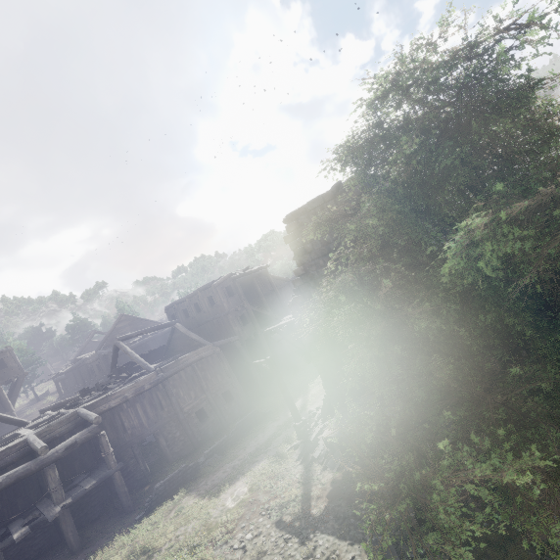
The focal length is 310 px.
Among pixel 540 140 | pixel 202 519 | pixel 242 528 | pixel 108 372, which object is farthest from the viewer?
pixel 108 372

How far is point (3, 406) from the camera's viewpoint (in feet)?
95.1

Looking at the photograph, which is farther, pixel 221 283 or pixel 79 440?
pixel 221 283

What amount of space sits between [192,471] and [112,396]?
656cm

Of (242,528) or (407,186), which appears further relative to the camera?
(242,528)

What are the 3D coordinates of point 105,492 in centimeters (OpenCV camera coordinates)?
(-942, 1154, 1711)

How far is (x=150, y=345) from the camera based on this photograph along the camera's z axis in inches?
1470

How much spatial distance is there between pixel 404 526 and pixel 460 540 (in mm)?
699

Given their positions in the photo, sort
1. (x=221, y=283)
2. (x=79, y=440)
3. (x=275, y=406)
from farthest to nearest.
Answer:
(x=221, y=283) → (x=275, y=406) → (x=79, y=440)

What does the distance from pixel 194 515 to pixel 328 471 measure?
5.97 metres

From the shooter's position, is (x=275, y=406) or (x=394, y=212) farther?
(x=275, y=406)

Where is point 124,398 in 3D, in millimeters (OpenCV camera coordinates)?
(-9360, 7228, 19172)

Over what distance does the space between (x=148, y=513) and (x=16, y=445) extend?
7256 mm

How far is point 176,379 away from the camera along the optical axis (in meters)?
21.7

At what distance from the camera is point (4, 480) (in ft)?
43.8

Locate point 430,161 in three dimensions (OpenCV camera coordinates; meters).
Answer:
(2.68, -2.10, 5.51)

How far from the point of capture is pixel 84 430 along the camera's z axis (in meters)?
15.7

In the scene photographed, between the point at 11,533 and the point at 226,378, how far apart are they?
13.4m

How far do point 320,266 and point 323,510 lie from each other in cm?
932

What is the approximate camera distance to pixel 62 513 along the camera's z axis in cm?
1411

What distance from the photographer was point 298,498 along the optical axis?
11.7m

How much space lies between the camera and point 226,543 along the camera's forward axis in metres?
10.9

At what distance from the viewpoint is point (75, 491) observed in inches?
583
